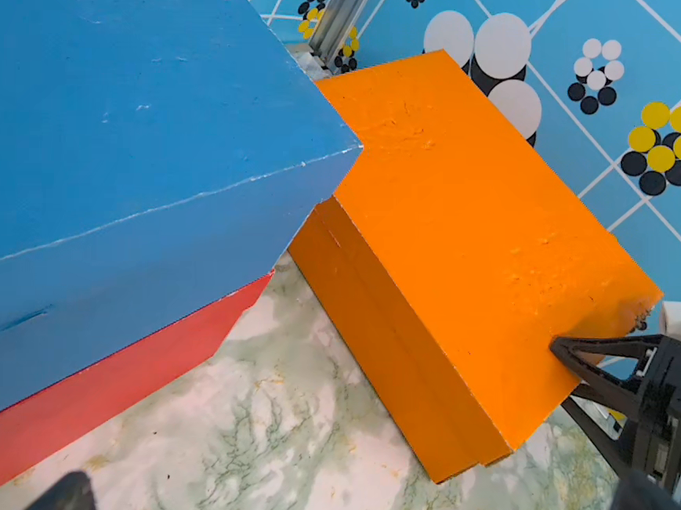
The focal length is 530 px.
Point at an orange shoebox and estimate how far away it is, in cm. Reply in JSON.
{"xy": [455, 257], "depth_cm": 44.9}
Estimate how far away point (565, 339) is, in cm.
41.9
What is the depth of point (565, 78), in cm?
65.5
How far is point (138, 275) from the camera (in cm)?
21.8
